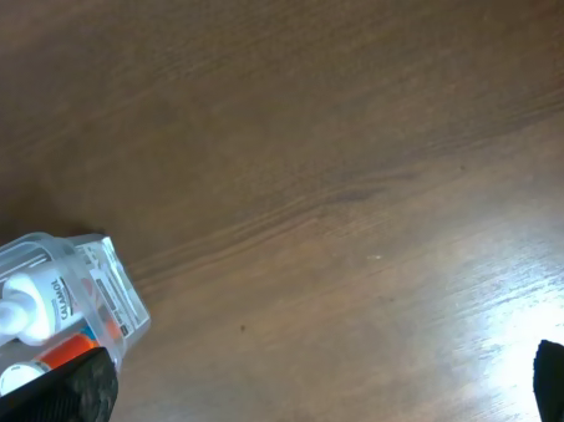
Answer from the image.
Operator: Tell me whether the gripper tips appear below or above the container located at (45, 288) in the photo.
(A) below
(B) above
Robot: (A) below
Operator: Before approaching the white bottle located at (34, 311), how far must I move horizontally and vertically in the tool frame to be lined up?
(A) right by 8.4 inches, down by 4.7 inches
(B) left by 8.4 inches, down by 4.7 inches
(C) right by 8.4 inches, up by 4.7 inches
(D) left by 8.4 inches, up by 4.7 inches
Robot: (B) left by 8.4 inches, down by 4.7 inches
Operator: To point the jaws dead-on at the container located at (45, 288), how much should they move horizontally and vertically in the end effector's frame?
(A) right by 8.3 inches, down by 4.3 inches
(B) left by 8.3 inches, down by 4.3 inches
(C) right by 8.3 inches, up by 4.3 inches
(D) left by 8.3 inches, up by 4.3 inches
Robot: (B) left by 8.3 inches, down by 4.3 inches
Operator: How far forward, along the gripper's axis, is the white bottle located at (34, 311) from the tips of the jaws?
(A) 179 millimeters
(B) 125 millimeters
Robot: (A) 179 millimeters
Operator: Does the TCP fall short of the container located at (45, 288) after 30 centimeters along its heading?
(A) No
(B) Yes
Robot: (A) No
